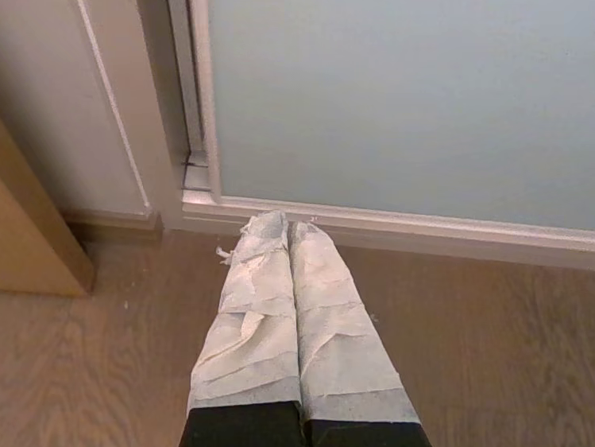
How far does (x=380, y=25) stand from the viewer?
47.8 centimetres

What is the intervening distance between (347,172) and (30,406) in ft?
1.752

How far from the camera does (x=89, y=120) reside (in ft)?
1.823

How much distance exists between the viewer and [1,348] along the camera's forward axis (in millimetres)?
685

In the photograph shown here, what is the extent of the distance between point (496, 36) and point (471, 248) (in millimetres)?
397

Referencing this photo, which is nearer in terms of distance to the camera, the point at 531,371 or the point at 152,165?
the point at 152,165

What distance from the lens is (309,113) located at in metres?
0.583

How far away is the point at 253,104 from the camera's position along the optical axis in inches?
22.50

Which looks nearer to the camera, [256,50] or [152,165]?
[256,50]

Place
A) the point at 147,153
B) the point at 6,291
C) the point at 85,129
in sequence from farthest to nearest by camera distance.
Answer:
the point at 6,291
the point at 147,153
the point at 85,129

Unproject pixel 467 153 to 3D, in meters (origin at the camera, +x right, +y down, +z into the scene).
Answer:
(0.197, -0.082, 0.640)

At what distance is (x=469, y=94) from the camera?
55.2 centimetres

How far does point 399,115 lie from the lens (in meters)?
0.582

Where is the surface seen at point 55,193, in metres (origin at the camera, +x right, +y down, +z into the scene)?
(-0.338, -0.042, 0.684)

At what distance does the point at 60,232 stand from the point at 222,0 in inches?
13.18

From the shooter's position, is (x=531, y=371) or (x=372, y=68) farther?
(x=531, y=371)

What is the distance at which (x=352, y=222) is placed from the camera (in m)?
0.780

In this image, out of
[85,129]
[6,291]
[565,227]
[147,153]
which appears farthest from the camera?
[565,227]

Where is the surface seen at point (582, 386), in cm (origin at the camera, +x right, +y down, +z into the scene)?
(39.8, 23.0, 76.1)

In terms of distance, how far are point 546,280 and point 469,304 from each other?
13.2cm

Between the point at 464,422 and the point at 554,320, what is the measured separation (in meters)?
0.218

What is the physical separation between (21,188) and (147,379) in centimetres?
33.2

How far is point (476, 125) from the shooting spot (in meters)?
0.593
